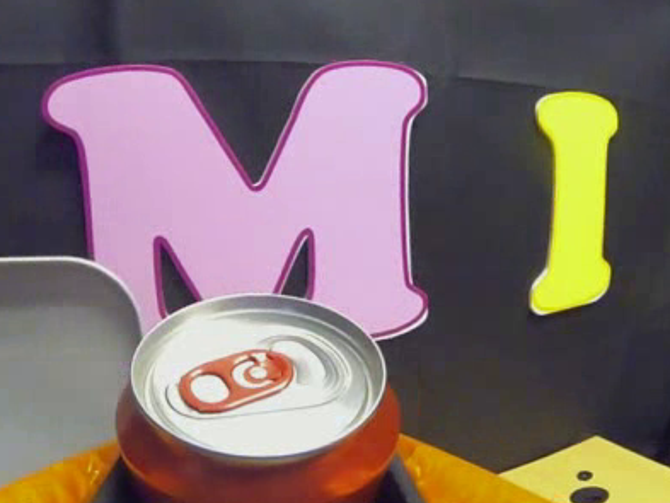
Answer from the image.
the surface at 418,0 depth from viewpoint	51.6 cm
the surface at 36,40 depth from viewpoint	38.0 cm
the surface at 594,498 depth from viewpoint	62.9 cm
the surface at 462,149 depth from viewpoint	56.2 cm
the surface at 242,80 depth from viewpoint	45.8 cm
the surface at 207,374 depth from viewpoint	10.8 cm
